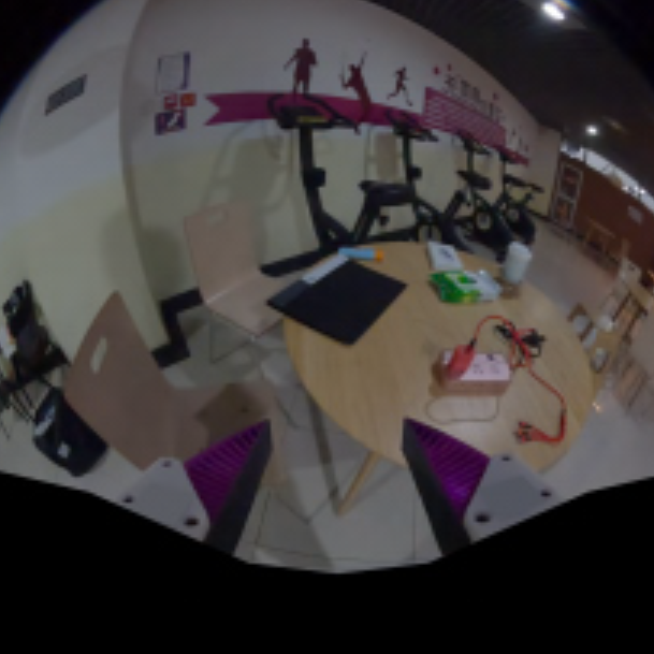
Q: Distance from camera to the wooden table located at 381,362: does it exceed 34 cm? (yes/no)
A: yes
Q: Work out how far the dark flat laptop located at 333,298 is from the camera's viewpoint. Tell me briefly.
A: Looks like 70.2 cm.
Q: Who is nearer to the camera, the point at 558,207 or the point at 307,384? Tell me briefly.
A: That would be the point at 307,384.
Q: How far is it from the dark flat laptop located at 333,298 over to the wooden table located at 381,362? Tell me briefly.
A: Approximately 22.7 cm.
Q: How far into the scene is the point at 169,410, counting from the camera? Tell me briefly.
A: It's about 79.0 cm away.
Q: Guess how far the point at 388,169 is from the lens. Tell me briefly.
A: Looks like 240.7 cm.
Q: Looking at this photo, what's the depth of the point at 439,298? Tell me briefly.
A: It's 74.2 cm away.
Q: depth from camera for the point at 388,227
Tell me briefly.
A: Around 287.3 cm.
